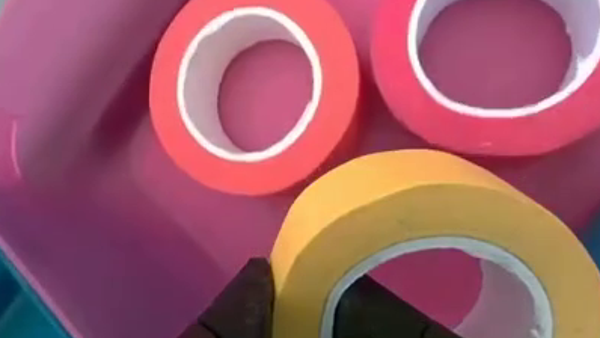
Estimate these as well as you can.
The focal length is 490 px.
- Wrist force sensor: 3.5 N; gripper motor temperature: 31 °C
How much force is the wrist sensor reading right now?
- 3.5 N
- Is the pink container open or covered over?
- open
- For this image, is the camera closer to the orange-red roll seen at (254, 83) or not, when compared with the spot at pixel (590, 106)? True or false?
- False
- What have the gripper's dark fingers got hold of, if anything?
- a yellow roll of tape
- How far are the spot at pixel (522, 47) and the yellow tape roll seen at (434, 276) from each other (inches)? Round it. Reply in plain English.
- Straight line: 3 in.
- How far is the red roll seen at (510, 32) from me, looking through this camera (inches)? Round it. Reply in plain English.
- Looks like 6 in.
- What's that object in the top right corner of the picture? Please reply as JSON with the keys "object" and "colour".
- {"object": "roll of tape", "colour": "pinkish red"}
